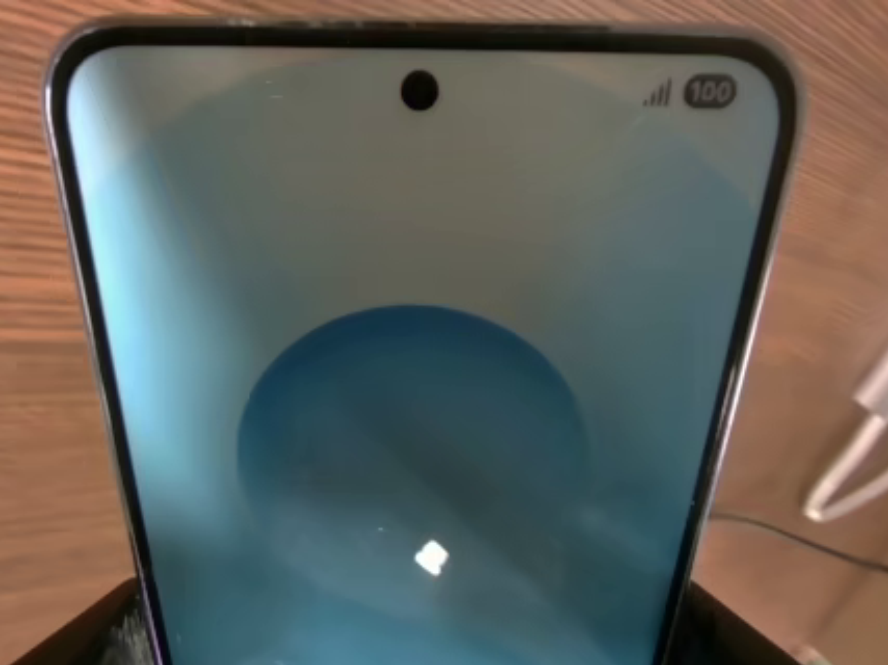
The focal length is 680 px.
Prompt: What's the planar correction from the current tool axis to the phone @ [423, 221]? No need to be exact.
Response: Right by 0 centimetres, up by 6 centimetres.

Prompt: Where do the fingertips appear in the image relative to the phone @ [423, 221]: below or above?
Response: Below.

